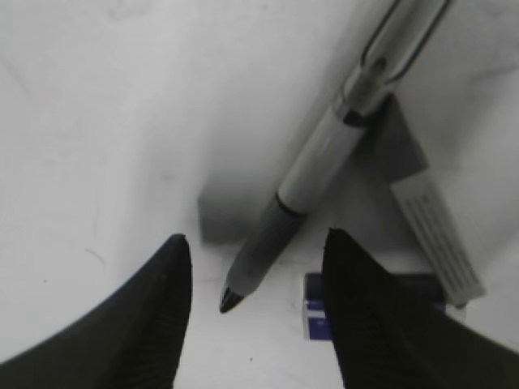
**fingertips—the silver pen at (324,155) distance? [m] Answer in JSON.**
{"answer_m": 0.039}

